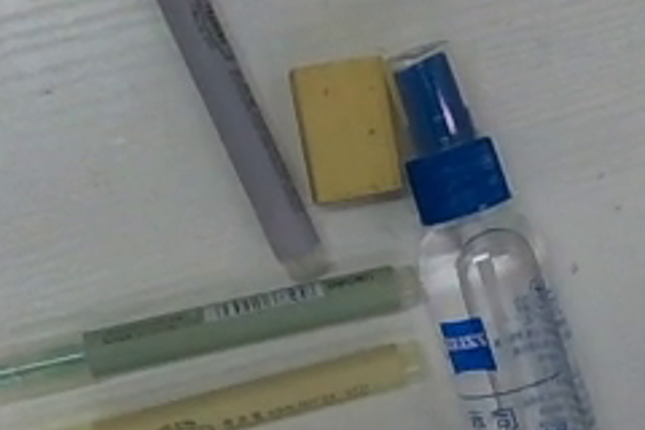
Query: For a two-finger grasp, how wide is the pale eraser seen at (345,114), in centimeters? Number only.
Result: 2.3
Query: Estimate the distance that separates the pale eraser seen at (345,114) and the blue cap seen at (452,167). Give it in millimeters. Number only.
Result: 29
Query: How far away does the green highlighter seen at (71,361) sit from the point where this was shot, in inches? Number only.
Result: 9.8
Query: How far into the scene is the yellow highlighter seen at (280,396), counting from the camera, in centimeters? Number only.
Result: 25.9
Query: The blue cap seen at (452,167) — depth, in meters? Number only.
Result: 0.246
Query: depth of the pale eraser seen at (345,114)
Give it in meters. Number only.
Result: 0.248
